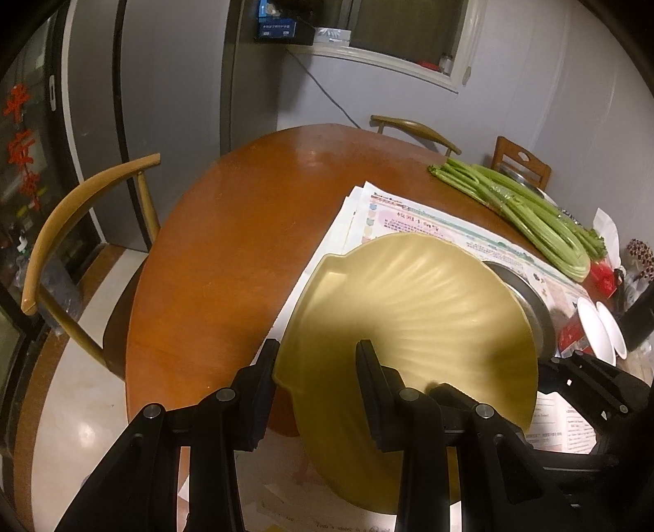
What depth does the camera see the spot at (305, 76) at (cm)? 104.8 centimeters
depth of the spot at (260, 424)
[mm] 71 millimeters
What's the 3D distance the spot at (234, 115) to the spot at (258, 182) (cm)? 62.6 centimeters
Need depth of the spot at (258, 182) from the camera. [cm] 31.8 centimeters
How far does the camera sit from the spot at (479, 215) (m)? 0.391 meters
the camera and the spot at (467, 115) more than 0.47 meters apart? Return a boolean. True
